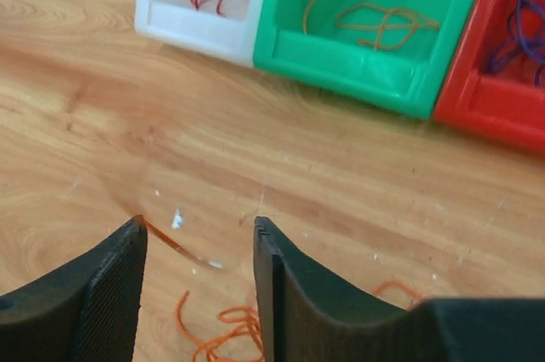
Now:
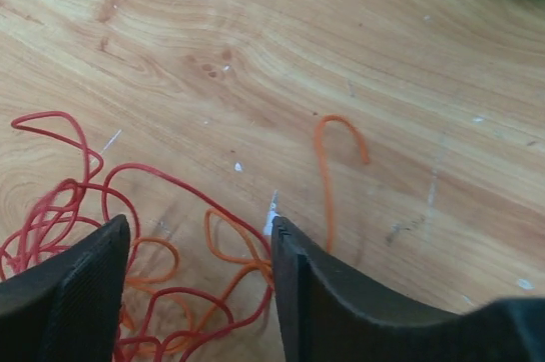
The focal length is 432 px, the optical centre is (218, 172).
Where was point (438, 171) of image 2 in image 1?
[265, 185]
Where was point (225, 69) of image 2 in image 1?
[150, 138]
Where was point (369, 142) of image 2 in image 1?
[230, 173]
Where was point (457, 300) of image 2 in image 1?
hidden
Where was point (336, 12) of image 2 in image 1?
[214, 105]
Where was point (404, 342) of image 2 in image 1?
on the gripper
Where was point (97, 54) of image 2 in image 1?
[65, 132]
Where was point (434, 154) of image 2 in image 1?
[263, 176]
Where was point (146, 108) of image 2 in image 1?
[99, 163]
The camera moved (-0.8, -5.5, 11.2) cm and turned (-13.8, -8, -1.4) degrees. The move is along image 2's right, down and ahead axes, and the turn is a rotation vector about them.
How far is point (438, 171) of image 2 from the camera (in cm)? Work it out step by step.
Same point in image 1: (265, 185)
Lens distortion: small
With the camera's turn undone = (265, 185) rotated by (13.8, 8, 1.4) degrees = (330, 80)
Parallax in x = 330 - 438 = -108 px
Pixels from centre = 330 - 218 = 112 px
Depth = (focal length * move right - pixels from centre * move ahead) / parallax = (432 * (-0.8) - 112 * 11.2) / (-108) = (-345.6 - 1254.4) / (-108) = -1600 / (-108) = 14.8 cm
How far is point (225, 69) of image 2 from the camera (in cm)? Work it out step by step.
Same point in image 1: (150, 138)
Lens distortion: small
With the camera's turn undone = (150, 138) rotated by (13.8, 8, 1.4) degrees = (211, 29)
Parallax in y = 29 - 69 = -40 px
Pixels from centre = 29 - 172 = -143 px
Depth = (focal length * move down - pixels from centre * move ahead) / parallax = (432 * (-5.5) - (-143) * 11.2) / (-40) = (-2376 - (-1601.6)) / (-40) = -774.4 / (-40) = 19.4 cm
